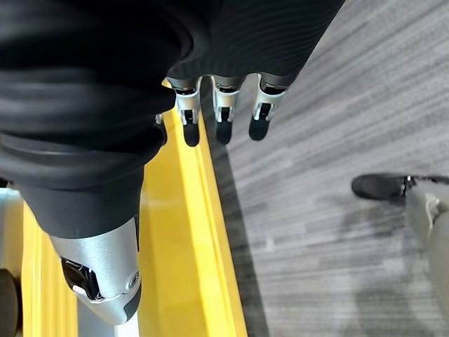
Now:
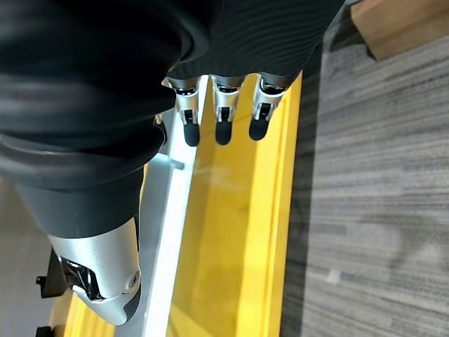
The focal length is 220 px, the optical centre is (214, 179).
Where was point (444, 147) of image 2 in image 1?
[307, 123]
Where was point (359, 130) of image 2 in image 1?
hidden
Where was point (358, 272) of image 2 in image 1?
[284, 233]
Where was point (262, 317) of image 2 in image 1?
[223, 300]
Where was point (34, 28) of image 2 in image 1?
on the gripper
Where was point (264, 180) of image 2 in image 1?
[192, 183]
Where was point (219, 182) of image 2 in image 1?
[155, 199]
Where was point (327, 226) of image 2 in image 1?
[253, 207]
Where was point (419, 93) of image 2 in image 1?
hidden
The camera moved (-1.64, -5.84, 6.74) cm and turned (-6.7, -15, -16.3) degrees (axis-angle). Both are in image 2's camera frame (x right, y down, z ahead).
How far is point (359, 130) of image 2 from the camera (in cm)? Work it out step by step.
Match in image 1: hidden, so can't triangulate
Depth by eye ≈ 58.3 cm
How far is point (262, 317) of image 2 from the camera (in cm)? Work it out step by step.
Match in image 1: (223, 300)
Lens distortion: small
With the camera's turn undone = (223, 300) rotated by (6.7, 15, 16.3) degrees = (249, 277)
Parallax in y = 277 - 317 = -40 px
Pixels from centre = 277 - 179 = 98 px
Depth = (focal length * move down - pixels from centre * move ahead) / parallax = (220 * (-5.84) - 98 * 6.74) / (-40) = (-1284.8 - 660.52) / (-40) = -1945.32 / (-40) = 48.6 cm
